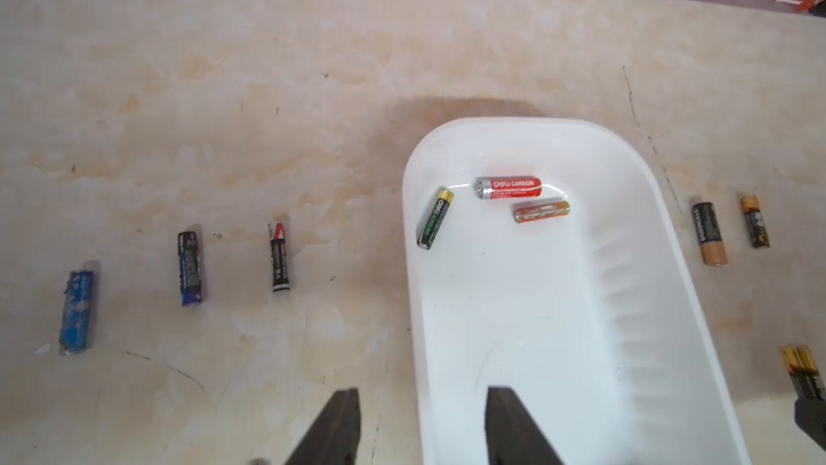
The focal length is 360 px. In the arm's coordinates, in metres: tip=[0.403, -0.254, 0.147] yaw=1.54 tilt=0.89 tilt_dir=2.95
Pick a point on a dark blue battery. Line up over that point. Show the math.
Dark blue battery: at (76, 317)
Going straight down, the gripper lands at: (378, 385)
Gap right in the picture ≈ -0.169 m
Gap up in the picture ≈ 0.033 m
Picture right, in the arm's axes = (cos(yaw), sin(yaw)) = (cos(1.54), sin(1.54)) = (0.031, 1.000)
Picture up, in the arm's axes = (-sin(yaw), cos(yaw)) = (-1.000, 0.031)
Move = gap right · picture right + gap up · picture up = -0.169 · (0.031, 1.000) + 0.033 · (-1.000, 0.031) = (-0.038, -0.168) m
New position = tip + move = (0.403, -0.254) + (-0.038, -0.168) = (0.365, -0.422) m
Distance to move = √((-0.038)² + (-0.168)²) = 0.172 m
Already lined up (within 0.02 m)? 0.172 ≥ 0.02, so no
